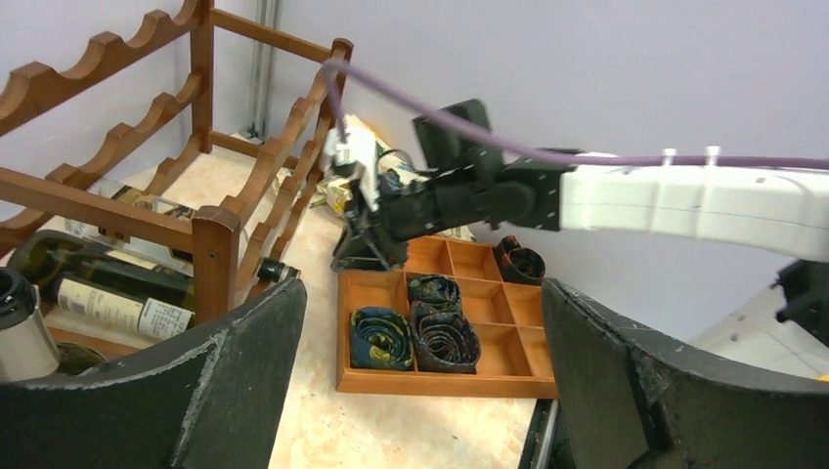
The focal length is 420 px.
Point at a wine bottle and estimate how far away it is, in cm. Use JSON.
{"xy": [105, 283], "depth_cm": 43.9}
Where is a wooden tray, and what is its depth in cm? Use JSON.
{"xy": [501, 305], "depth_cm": 66.6}
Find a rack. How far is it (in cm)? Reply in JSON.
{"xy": [41, 88], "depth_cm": 36.8}
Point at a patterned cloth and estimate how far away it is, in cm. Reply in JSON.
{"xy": [381, 334], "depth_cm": 53.2}
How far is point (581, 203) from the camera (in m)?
0.349
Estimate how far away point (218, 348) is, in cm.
8.7
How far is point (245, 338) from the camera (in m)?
0.100
